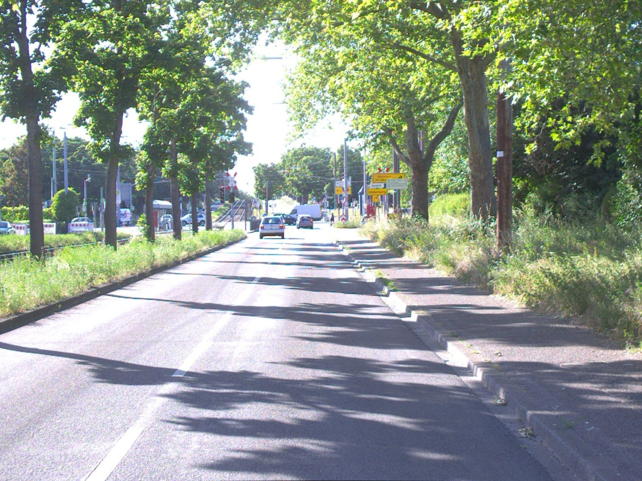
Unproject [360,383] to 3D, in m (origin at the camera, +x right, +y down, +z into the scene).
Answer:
(0.35, 1.26, 12.13)

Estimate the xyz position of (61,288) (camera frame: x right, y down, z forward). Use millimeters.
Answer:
(-4119, 757, 21868)

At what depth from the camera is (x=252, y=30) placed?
1308 inches

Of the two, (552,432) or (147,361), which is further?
(147,361)

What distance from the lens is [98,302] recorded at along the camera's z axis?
23201 mm

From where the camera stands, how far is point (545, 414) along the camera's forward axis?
32.4ft

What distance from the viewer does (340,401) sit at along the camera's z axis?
11.0 metres

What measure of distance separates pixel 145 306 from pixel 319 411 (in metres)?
12.1

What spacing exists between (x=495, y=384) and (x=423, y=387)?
702 millimetres

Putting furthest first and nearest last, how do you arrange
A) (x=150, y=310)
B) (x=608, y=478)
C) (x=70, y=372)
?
(x=150, y=310), (x=70, y=372), (x=608, y=478)

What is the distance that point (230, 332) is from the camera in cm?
1740

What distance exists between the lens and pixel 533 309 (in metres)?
19.6

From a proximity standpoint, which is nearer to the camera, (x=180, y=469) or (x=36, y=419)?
(x=180, y=469)

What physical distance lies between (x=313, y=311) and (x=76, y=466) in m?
13.0

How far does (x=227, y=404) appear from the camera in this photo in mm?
10955

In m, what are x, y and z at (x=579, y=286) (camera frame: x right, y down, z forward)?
(3.23, 0.57, 17.20)

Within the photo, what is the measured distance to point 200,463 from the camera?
329 inches

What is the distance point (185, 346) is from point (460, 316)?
454cm

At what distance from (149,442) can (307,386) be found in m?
3.09

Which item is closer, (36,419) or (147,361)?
(36,419)

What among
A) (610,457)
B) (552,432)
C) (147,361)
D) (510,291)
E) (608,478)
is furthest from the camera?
(510,291)

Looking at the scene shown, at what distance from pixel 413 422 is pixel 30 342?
24.6 ft

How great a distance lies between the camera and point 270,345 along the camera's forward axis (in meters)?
15.6
